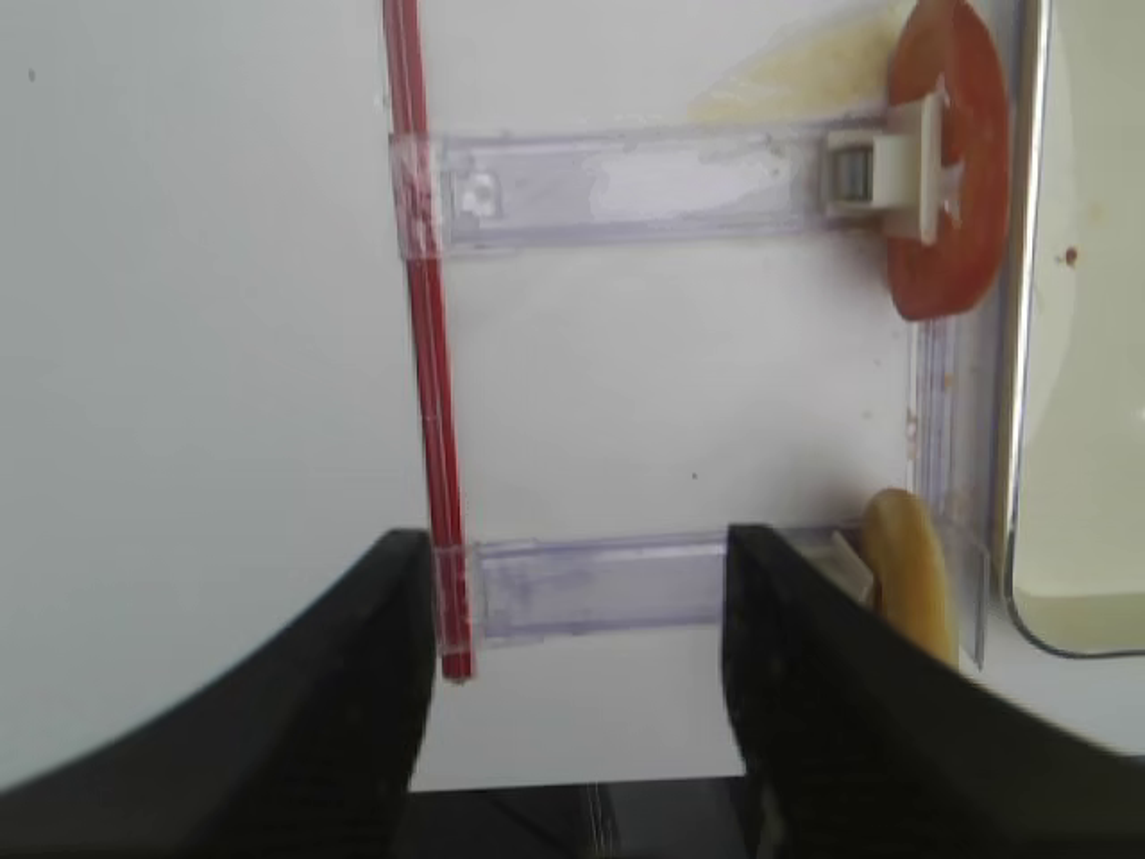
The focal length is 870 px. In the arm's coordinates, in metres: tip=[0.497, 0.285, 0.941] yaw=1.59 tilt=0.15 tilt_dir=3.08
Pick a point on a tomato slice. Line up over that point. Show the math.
Tomato slice: pixel (943, 52)
Spot straight below the gripper: (566, 354)
Offset right in the image: about 0.096 m
Offset up in the image: about 0.087 m
Image right, in the arm's axes = (cos(yaw), sin(yaw)) = (cos(1.59), sin(1.59)) = (-0.019, 1.000)
Image up, in the arm's axes = (-sin(yaw), cos(yaw)) = (-1.000, -0.019)
Move = offset right * image right + offset up * image up = 0.096 * (-0.019, 1.000) + 0.087 * (-1.000, -0.019) = (-0.089, 0.094) m
Target = tip + move = (0.497, 0.285) + (-0.089, 0.094) = (0.408, 0.379) m
Distance to move = sqrt((-0.089)^2 + 0.094^2) = 0.129 m
Already lined up (within 0.02 m)? 0.129 >= 0.02, so no
